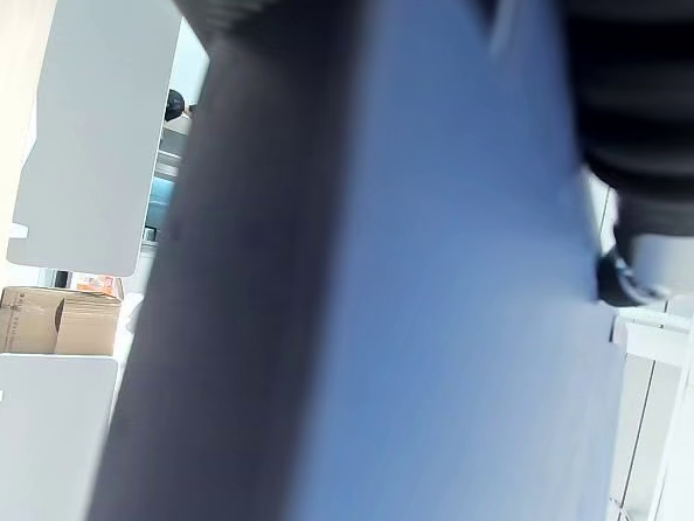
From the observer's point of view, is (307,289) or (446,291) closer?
(307,289)

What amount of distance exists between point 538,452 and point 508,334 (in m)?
0.063

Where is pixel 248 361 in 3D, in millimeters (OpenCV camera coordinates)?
(-16, 17, 61)

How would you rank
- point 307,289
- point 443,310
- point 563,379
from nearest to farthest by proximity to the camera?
1. point 307,289
2. point 443,310
3. point 563,379

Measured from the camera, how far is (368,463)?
6.7 centimetres

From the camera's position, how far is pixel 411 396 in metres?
0.077

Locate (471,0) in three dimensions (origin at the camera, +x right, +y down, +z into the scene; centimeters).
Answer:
(2.9, -6.1, 8.8)

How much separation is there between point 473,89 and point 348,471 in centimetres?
9.0

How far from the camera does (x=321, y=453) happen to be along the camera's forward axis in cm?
5.9

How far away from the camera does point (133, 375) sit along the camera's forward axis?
69 millimetres

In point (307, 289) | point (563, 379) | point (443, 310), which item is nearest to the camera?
point (307, 289)

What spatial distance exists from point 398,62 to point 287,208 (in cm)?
3.5

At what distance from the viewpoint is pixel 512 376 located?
118 millimetres

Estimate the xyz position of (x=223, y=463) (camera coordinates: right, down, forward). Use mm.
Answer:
(-20, 33, 59)

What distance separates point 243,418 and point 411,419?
37 millimetres

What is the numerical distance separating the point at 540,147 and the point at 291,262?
0.359 feet

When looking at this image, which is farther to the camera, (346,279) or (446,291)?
(446,291)

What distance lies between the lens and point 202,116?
0.072 metres

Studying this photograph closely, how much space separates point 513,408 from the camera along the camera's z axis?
0.394 feet

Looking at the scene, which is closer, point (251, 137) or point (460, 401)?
point (251, 137)

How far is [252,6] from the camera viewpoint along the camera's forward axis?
70mm

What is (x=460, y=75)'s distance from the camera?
0.087 metres

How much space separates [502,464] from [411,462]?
0.185ft
